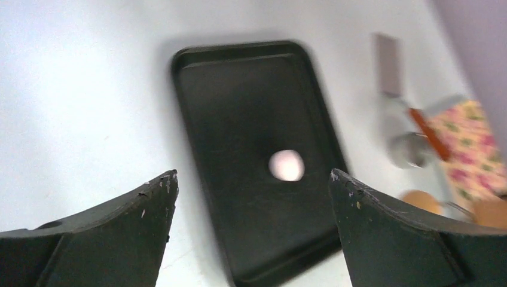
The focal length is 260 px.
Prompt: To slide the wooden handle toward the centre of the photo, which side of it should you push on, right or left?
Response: right

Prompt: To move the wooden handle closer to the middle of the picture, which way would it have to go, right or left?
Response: left

